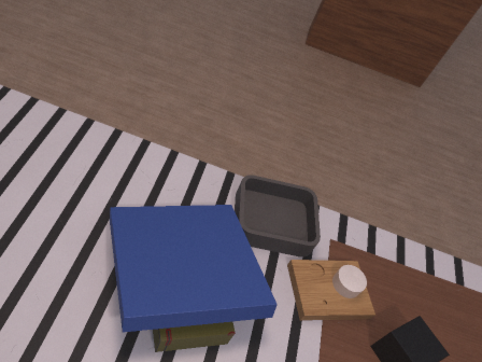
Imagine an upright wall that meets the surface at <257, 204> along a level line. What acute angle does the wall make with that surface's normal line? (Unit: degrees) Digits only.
0
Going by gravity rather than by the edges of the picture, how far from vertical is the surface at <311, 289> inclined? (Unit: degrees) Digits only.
90
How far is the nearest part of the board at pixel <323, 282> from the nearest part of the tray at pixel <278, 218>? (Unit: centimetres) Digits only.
1.2
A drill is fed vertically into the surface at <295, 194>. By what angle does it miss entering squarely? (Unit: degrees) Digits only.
88
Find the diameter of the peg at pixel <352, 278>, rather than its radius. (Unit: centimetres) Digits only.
3.7
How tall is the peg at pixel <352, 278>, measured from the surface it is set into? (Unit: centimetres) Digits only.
1.8
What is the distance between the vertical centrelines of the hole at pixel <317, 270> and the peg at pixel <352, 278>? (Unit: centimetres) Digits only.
4.0
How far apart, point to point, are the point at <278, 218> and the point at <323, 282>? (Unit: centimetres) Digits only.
11.0
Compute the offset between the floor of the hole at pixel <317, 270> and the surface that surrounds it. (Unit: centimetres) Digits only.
0.3
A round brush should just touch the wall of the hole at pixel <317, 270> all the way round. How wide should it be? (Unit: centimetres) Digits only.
2.0
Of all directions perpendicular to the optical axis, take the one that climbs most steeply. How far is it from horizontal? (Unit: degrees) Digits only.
42
